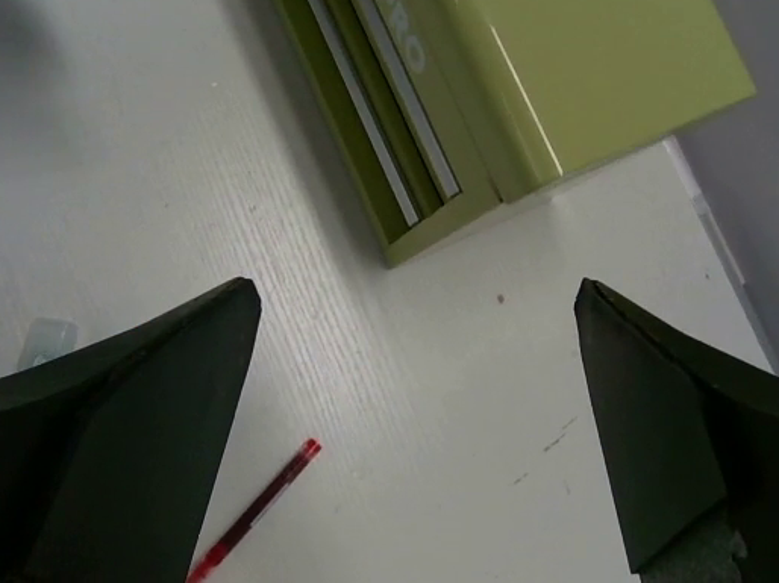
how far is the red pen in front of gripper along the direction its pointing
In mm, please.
44 mm more.
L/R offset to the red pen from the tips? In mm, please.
It comes to 75 mm left.
